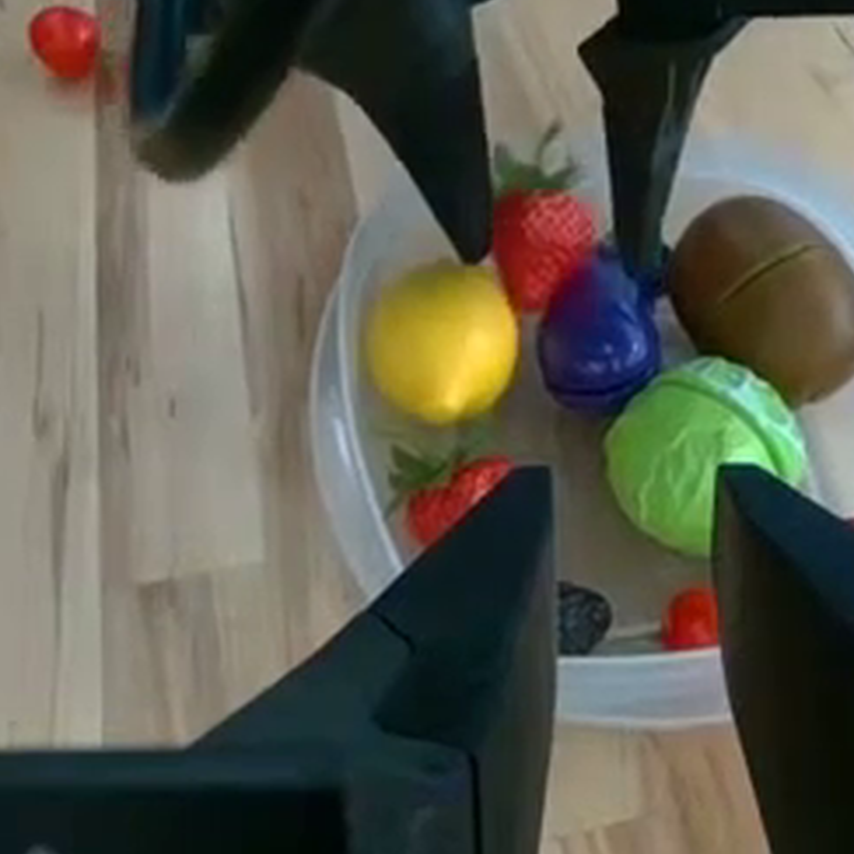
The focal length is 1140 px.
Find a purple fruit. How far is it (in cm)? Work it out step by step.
Pixel: (596, 330)
Edge pixels: (547, 390), (641, 296)
Size in the image = sqrt((641 - 547)**2 + (390 - 296)**2) = 133 px
Real size ~ 3.7 cm
Depth = focal length * real size / size in the image = 1140 * 3.7 / 133 = 31.7 cm
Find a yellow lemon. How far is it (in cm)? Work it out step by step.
Pixel: (439, 320)
Edge pixels: (441, 264), (441, 421)
Size in the image = 421 - 264 = 157 px
Real size ~ 4.4 cm
Depth = focal length * real size / size in the image = 1140 * 4.4 / 157 = 31.9 cm
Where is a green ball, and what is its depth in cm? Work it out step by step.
Pixel: (705, 421)
Edge pixels: (625, 507), (774, 397)
Size in the image = sqrt((774 - 625)**2 + (507 - 397)**2) = 185 px
Real size ~ 4.9 cm
Depth = focal length * real size / size in the image = 1140 * 4.9 / 185 = 30.2 cm
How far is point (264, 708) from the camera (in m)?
0.063
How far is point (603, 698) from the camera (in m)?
0.290
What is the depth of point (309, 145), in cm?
41.5
